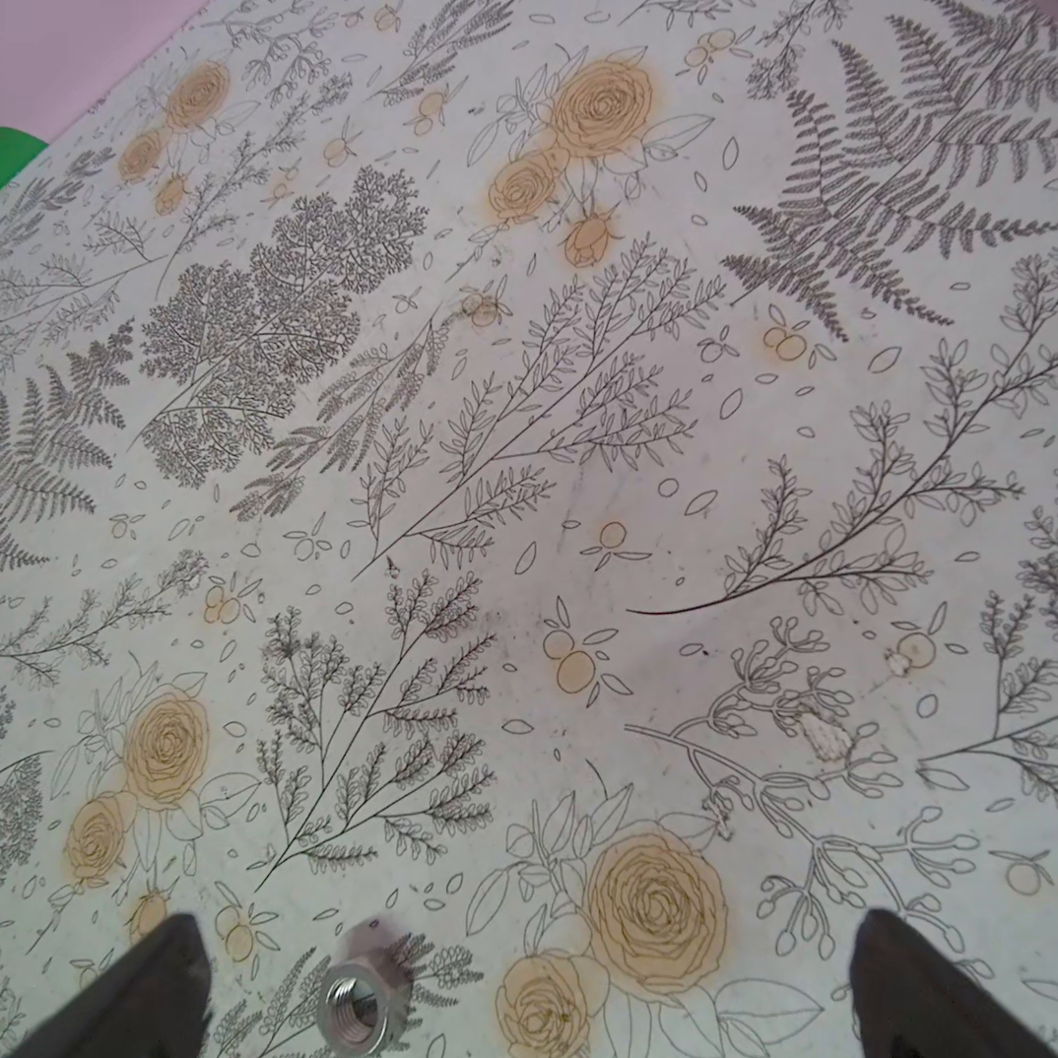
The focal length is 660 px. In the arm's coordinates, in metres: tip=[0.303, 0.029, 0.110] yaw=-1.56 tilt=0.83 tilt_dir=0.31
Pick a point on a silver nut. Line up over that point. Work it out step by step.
Silver nut: pixel (366, 987)
Going straight down, the gripper lands at: (643, 888)
Error right in the picture ≈ -0.084 m
Error up in the picture ≈ -0.028 m
Picture right, in the arm's axes = (cos(yaw), sin(yaw)) = (cos(-1.56), sin(-1.56)) = (0.011, -1.000)
Picture up, in the arm's axes = (-sin(yaw), cos(yaw)) = (1.000, 0.011)
Move = error right × picture right + error up × picture up = -0.084 × (0.011, -1.000) + (-0.028) × (1.000, 0.011) = (-0.029, 0.084) m
Goal = tip + move = (0.303, 0.029) + (-0.029, 0.084) = (0.274, 0.113) m
Length of the move = √((-0.029)² + 0.084²) = 0.089 m
Lined up before the move (within 0.02 m)? 0.089 ≥ 0.02, so no
